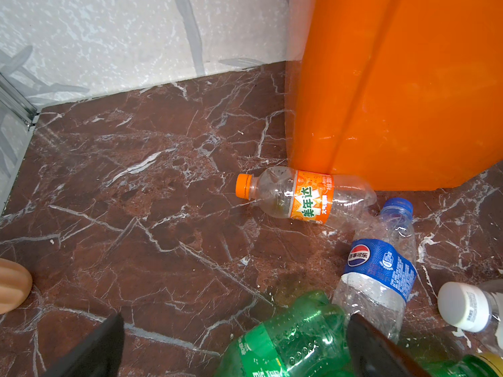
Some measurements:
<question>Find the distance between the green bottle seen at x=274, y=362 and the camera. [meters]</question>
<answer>0.185 m</answer>
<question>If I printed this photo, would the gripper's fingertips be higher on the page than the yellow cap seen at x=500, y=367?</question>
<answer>yes</answer>
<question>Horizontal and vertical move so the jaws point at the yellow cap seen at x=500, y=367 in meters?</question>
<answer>0.218 m right; 0.108 m down</answer>
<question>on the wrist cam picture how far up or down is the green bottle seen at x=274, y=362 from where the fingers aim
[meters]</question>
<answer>0.106 m down</answer>
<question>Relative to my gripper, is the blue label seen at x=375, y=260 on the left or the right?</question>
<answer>right</answer>
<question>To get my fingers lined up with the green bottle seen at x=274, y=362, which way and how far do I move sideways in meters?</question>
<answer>0.034 m right</answer>
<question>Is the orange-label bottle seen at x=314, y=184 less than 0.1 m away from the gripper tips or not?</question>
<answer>no</answer>
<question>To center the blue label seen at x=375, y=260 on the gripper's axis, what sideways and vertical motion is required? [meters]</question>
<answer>0.143 m right; 0.063 m down</answer>
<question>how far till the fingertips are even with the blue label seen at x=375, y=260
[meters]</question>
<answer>0.113 m</answer>
